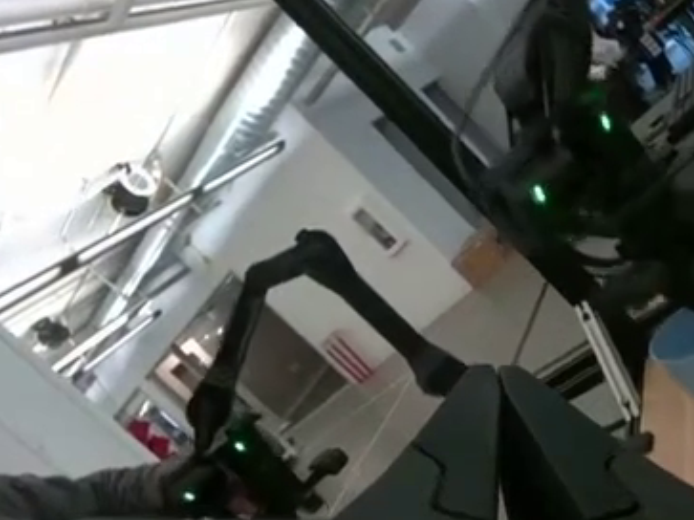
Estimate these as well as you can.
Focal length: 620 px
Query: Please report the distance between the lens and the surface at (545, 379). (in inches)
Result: ~34.7 in.
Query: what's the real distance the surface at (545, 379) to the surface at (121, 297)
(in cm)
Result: ~534.7 cm.
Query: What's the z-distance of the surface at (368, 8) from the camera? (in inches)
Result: ~208.2 in.
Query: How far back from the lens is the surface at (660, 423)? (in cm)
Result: ~60.4 cm.
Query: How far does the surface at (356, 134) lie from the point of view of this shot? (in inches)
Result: ~224.6 in.
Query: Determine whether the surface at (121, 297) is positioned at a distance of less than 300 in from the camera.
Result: Yes.
